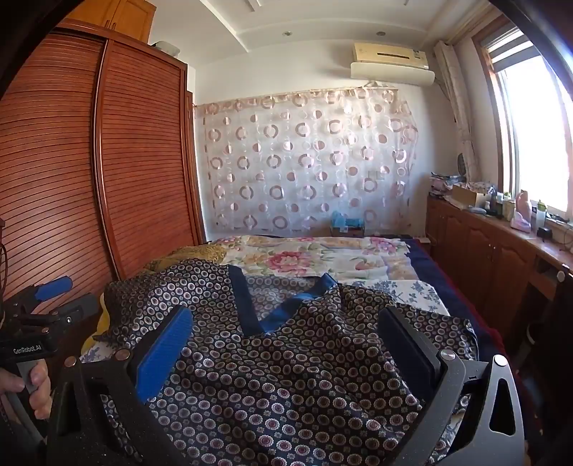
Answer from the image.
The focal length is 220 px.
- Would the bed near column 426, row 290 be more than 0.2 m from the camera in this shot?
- yes
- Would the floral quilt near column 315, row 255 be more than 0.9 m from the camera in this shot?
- yes
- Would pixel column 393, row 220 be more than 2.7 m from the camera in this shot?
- no
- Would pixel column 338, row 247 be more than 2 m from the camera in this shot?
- no
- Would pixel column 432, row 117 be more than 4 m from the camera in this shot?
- no
